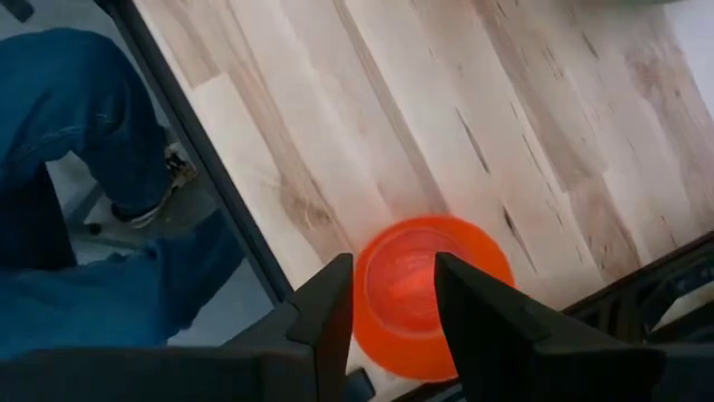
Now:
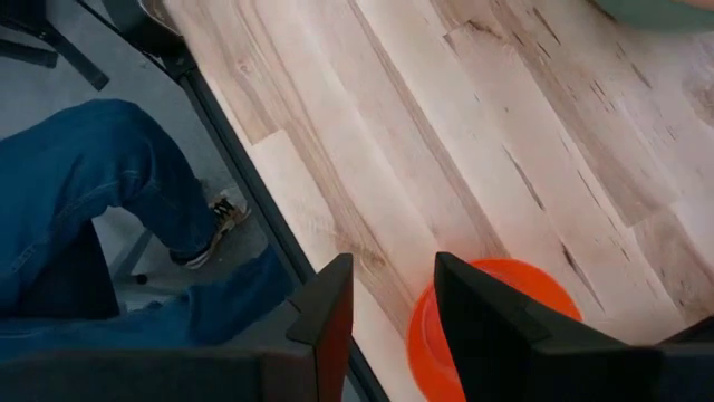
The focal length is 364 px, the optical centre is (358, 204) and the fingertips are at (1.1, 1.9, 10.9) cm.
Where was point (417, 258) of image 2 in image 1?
[362, 214]
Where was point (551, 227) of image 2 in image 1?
[494, 189]
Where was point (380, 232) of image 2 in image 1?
[327, 188]
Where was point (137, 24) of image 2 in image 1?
out of view
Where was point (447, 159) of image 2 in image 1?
[398, 115]
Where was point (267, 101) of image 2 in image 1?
[209, 39]
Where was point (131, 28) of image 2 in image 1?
out of view
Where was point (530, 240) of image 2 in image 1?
[473, 201]
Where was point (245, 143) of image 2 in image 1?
[185, 87]
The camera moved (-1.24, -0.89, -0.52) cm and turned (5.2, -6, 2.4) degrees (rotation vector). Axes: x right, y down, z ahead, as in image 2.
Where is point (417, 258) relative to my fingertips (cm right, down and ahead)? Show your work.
Match in image 1: (362, 214)
Lens distortion: small
Corrected for the turn = (362, 214) rotated by (-5.2, 6, -2.4) degrees = (402, 246)
Shift in x = 402 - 417 = -15 px
Pixels from centre = 402 - 358 = 44 px
Depth = (focal length · move right - pixels from centre · move ahead) / shift = (364 · (-1.24) - 44 · (-0.52)) / (-15) = (-451.36 - (-22.88)) / (-15) = -428.48 / (-15) = 28.6 cm
Right of the camera = (x - centre x) · depth / focal length = (417 - 358) · 28.6 / 364 = 4.6 cm
Down from the camera = (y - centre y) · depth / focal length = (258 - 204) · 28.6 / 364 = 4.2 cm
Offset = (right, down, depth) - fingertips = (4.6, 4.2, 28.6) - (1.1, 1.9, 10.9) = (3.5, 2.3, 17.7) cm
Between the fingers? no
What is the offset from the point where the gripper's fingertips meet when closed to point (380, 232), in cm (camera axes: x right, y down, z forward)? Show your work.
Match in image 1: (327, 188)
Lens distortion: small
Corrected for the turn = (327, 188) rotated by (-5.2, 6, -2.4) degrees = (365, 222)
Shift in x = 365 - 380 = -15 px
Pixels from centre = 365 - 358 = 7 px
Depth = (focal length · move right - pixels from centre · move ahead) / shift = (364 · (-1.24) - 7 · (-0.52)) / (-15) = (-451.36 - (-3.64)) / (-15) = -447.72 / (-15) = 29.8 cm
Right of the camera = (x - centre x) · depth / focal length = (380 - 358) · 29.8 / 364 = 1.8 cm
Down from the camera = (y - centre y) · depth / focal length = (232 - 204) · 29.8 / 364 = 2.3 cm
Offset = (right, down, depth) - fingertips = (1.8, 2.3, 29.8) - (1.1, 1.9, 10.9) = (0.7, 0.4, 18.9) cm
Between the fingers? no
